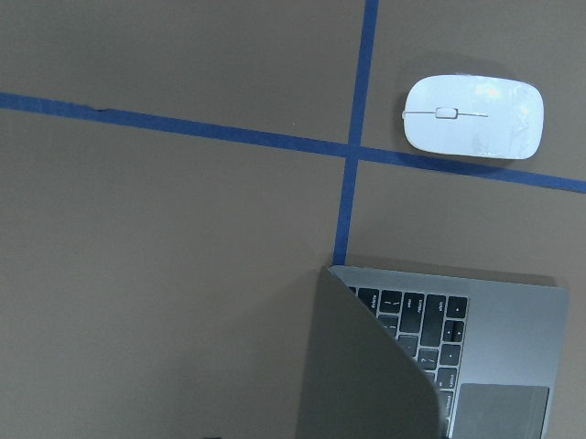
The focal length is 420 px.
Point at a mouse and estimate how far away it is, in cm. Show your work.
Location: (456, 114)
Edge pixels: (405, 110), (543, 121)
Size in the image = sqrt((543 - 405)^2 + (121 - 110)^2) = 138 px
Physical size ≈ 10.8 cm
Depth = focal length * physical size / size in the image = 420 * 10.8 / 138 = 32.9 cm
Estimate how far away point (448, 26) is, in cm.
32.5
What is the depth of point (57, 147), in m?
0.28
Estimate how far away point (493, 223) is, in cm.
34.5
